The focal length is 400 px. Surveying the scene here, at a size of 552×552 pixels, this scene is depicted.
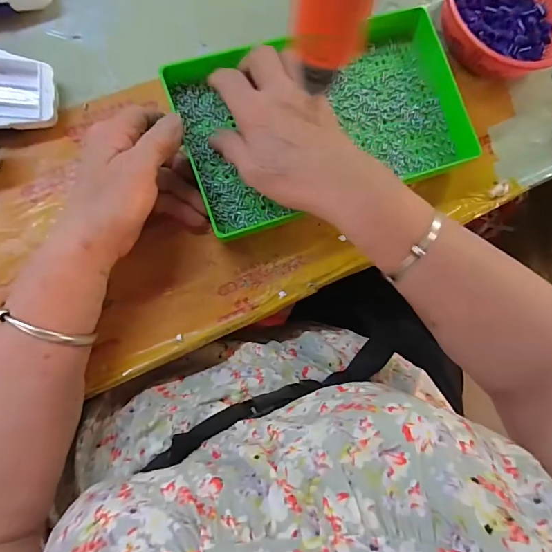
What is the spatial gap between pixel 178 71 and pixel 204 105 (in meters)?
0.033

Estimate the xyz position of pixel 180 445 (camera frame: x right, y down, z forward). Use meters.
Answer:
(-0.062, 0.112, 0.266)

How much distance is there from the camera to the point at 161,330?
34.0 centimetres

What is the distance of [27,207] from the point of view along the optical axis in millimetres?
342

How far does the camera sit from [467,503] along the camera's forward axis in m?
0.171

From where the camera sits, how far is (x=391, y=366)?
1.263ft

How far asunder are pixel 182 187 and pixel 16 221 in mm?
137

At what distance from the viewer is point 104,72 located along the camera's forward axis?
1.194 feet

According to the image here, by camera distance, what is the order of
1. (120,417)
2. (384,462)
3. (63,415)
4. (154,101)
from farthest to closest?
(154,101) > (120,417) > (63,415) > (384,462)

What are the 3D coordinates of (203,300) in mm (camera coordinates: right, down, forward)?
(-61, 21, 347)

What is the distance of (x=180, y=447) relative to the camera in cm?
26.6

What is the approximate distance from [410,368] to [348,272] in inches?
4.73

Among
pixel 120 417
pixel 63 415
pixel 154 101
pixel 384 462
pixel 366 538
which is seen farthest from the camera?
pixel 154 101

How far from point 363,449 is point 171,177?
0.261m

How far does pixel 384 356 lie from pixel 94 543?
24.5 cm

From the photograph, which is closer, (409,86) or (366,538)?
(366,538)

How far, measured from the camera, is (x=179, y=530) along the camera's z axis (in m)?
0.182

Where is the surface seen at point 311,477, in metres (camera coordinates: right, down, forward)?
(0.018, 0.100, 0.197)

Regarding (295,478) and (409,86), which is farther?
(409,86)

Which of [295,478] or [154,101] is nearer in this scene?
[295,478]

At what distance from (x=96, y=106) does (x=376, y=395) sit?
0.331 metres

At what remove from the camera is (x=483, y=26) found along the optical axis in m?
0.373

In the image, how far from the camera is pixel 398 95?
372mm
